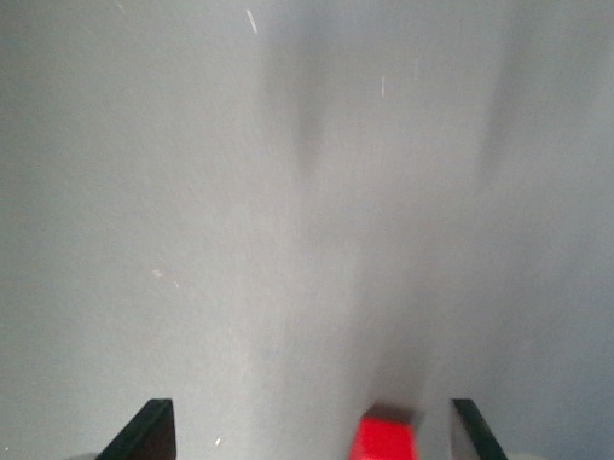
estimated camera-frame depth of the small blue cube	small blue cube not visible
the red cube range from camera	27.7 cm
